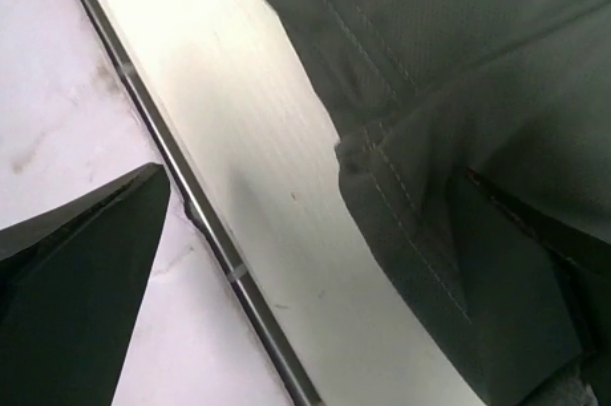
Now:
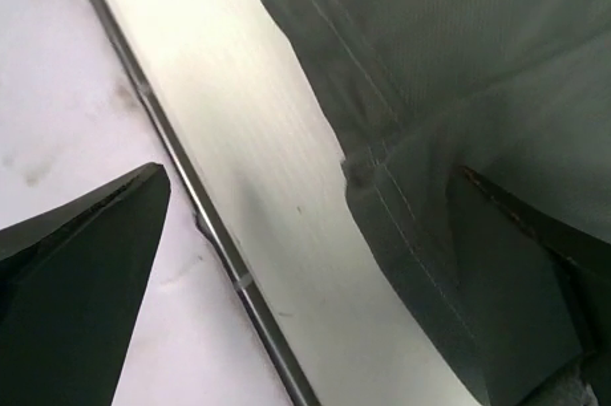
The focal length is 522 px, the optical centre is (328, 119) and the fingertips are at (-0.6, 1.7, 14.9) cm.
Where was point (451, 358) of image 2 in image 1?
[453, 357]
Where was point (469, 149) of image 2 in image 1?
[476, 129]
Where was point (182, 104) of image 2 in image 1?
[168, 85]
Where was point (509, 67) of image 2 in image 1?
[522, 34]
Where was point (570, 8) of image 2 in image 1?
out of view
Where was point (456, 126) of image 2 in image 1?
[461, 104]
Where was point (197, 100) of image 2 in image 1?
[183, 80]
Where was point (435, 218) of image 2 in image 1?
[435, 206]
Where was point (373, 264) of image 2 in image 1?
[369, 256]
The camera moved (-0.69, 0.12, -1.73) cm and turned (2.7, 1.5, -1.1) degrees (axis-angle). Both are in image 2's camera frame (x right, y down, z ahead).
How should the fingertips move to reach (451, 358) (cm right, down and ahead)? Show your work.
In image 1: (453, 357)
Lens distortion: small
Without the rotation = (453, 357) rotated by (-2.7, -1.5, 1.1) degrees = (436, 388)
Disparity in y = 388 - 358 = 30 px
Pixels from centre = 388 - 119 = 269 px
Depth = (focal length * move down - pixels from centre * move ahead) / disparity = (522 * 0.12 - 269 * (-1.73)) / 30 = (62.64 - (-465.37)) / 30 = 528.01 / 30 = 17.6 cm
Right of the camera ≈ 4.2 cm
Down from the camera ≈ 8.2 cm
Offset = (right, down, depth) - fingertips = (4.2, 8.2, 17.6) - (-0.6, 1.7, 14.9) = (4.8, 6.5, 2.7) cm
Between the fingers? no
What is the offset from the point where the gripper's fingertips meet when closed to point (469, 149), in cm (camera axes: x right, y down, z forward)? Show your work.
In image 1: (476, 129)
Lens distortion: small
Without the rotation = (476, 129) rotated by (-2.7, -1.5, 1.1) degrees = (461, 156)
Disparity in x = 461 - 469 = -8 px, too small to triangulate
Depth ≈ 17.1 cm
Right of the camera = (x - centre x) * depth / focal length = (469 - 328) * 17.1 / 522 = 4.6 cm
Down from the camera = (y - centre y) * depth / focal length = (149 - 119) * 17.1 / 522 = 1.0 cm
Offset = (right, down, depth) - fingertips = (4.6, 1.0, 17.1) - (-0.6, 1.7, 14.9) = (5.2, -0.7, 2.2) cm
Between the fingers? no
